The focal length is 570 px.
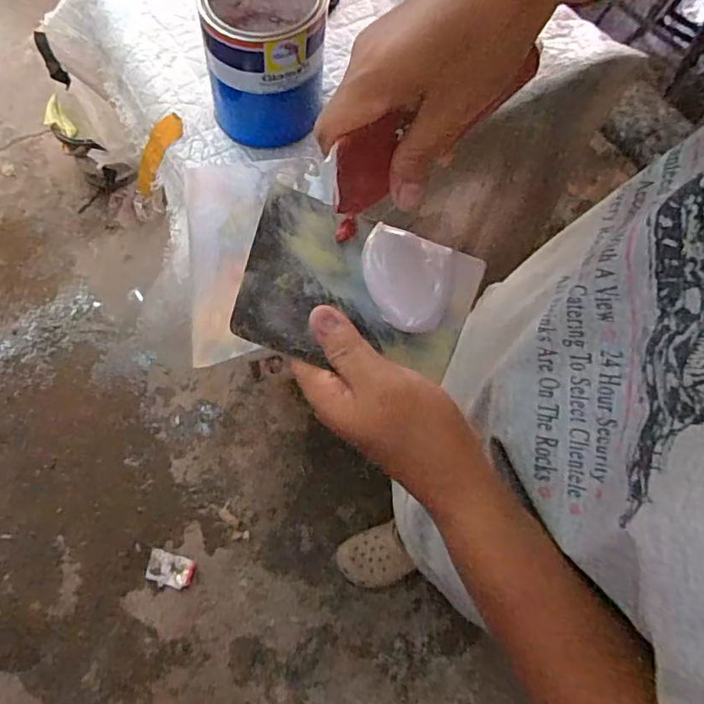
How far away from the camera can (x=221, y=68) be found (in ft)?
2.26

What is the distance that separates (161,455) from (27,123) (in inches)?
47.70

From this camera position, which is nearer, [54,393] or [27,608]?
[27,608]

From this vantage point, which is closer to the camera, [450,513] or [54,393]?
[450,513]

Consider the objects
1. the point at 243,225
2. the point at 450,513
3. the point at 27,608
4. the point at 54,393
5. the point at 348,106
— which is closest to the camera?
the point at 348,106

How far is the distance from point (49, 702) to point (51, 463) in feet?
1.67

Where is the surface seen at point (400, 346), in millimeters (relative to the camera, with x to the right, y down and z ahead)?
(26, -5, 352)

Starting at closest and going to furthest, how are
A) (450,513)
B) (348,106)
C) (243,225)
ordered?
(348,106) → (450,513) → (243,225)

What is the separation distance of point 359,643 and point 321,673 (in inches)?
4.15

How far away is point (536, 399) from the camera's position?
374 mm

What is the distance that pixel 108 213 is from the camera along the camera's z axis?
64.52 inches

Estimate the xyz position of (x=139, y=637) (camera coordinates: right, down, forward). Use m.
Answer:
(-0.487, 0.637, 1.311)

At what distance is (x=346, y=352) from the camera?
12.75 inches

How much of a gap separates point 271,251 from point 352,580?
1179 mm

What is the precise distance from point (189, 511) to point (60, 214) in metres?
0.96

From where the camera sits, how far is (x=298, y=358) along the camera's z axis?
1.092 feet

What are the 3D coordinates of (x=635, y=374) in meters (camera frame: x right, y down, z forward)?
(0.148, 0.010, 0.333)

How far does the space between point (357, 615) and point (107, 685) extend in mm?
573

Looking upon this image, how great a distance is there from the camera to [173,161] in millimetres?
843

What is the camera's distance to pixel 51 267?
1563 mm

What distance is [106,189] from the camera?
165.9cm

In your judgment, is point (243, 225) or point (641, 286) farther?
point (243, 225)

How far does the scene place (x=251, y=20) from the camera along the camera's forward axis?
78.8 centimetres
